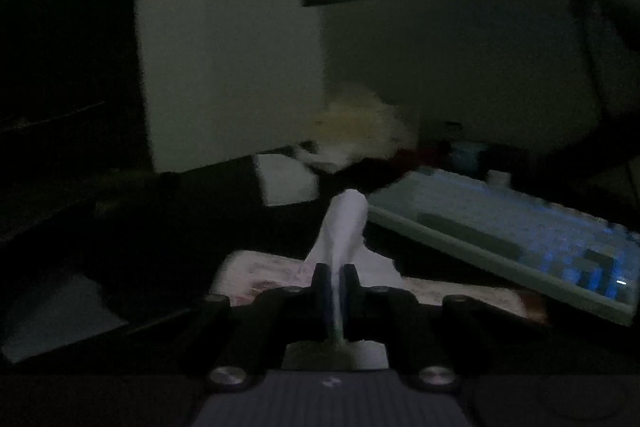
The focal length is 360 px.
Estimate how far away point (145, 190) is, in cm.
43.9
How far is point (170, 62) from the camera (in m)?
1.142
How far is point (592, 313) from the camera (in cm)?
23.2
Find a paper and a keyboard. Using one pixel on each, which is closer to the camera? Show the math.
Paper: pixel (285, 180), depth ≈ 48.0 cm
Keyboard: pixel (582, 260), depth ≈ 27.1 cm
Depths: 27.1 < 48.0
Answer: keyboard
